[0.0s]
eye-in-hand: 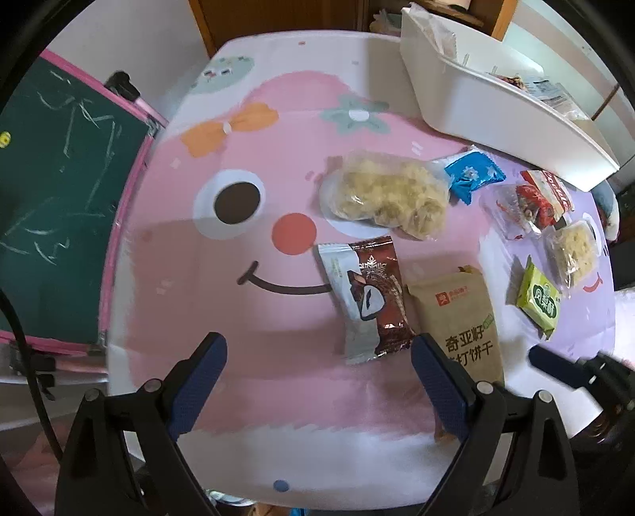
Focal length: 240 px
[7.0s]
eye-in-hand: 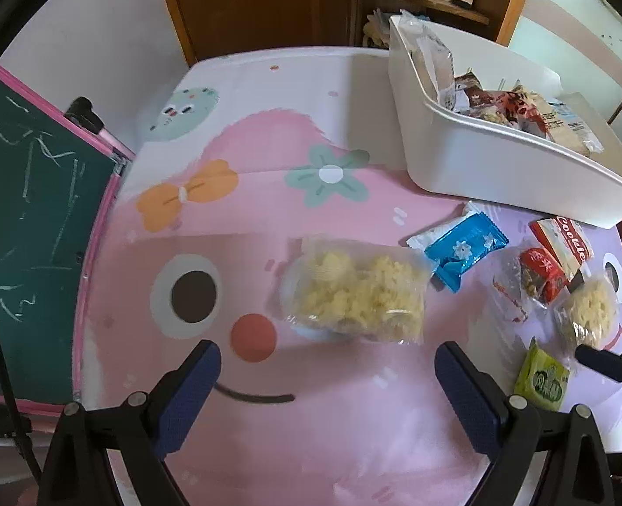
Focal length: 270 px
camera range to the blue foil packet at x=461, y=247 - 0.172 m
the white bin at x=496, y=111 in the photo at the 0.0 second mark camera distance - 0.138 m
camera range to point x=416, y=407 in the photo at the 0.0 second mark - 0.145 m
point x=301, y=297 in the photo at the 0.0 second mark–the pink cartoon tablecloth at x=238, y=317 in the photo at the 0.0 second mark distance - 0.048 m
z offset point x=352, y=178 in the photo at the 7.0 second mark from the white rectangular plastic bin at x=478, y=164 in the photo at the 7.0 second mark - 0.066 m
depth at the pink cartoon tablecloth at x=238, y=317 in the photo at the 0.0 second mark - 0.167 m
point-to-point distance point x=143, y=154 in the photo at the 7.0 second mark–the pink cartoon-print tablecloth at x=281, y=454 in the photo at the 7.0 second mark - 0.332 m
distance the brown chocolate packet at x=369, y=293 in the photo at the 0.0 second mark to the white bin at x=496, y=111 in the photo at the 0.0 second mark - 0.202 m
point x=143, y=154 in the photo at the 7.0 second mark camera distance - 0.263 m
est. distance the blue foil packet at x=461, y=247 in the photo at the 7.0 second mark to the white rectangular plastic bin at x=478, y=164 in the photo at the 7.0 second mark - 0.062 m
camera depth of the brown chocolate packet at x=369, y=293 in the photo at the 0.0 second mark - 0.153 m
